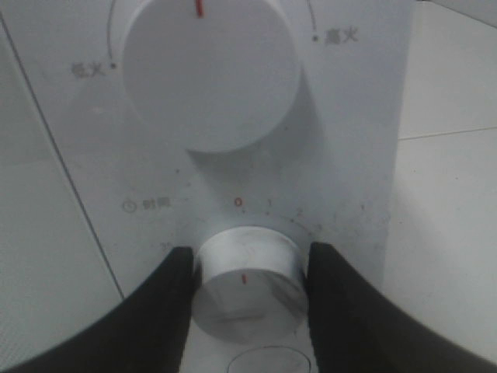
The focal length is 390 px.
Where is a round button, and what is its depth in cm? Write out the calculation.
Pixel: (211, 81)
Edges: (122, 76), (299, 76)
Size in the image = 299 − 122 = 177 px
Actual size ≈ 3.6 cm
Distance from the camera = focal length × actual size / size in the image = 390 × 3.6 / 177 = 7.9 cm
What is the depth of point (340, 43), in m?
0.09
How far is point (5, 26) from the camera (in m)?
0.09
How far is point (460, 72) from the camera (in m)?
0.54
